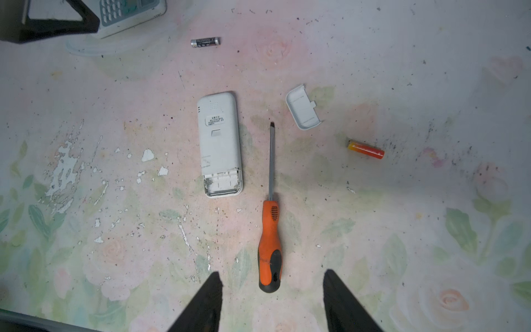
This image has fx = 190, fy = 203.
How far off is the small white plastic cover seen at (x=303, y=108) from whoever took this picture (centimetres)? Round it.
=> 26 centimetres.
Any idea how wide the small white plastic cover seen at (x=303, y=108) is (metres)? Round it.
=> 0.03 metres.
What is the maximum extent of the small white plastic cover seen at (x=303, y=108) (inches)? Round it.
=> 2 inches.
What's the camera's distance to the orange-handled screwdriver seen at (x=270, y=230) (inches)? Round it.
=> 9 inches.
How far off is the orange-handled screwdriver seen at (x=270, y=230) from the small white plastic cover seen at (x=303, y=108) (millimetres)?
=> 158 millimetres.
